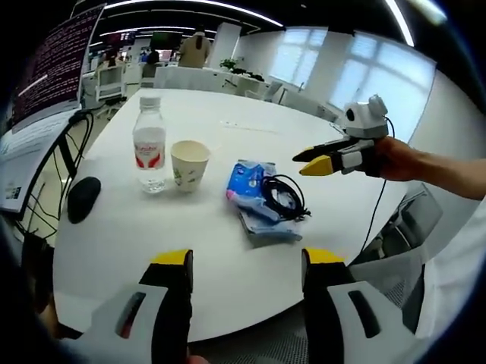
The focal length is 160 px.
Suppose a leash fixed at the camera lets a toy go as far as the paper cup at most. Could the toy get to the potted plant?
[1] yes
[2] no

[2] no

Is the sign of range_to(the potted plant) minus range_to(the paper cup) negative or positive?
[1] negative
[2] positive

[2] positive

